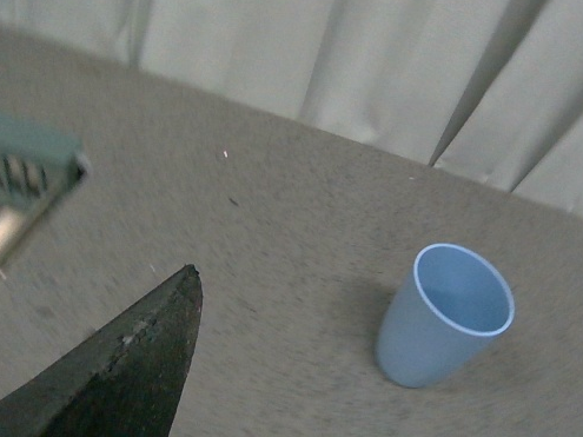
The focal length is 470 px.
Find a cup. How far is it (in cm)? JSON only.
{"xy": [451, 306], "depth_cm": 38.3}
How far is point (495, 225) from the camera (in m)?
0.61
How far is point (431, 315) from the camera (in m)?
0.31
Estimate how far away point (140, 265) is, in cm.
37.3
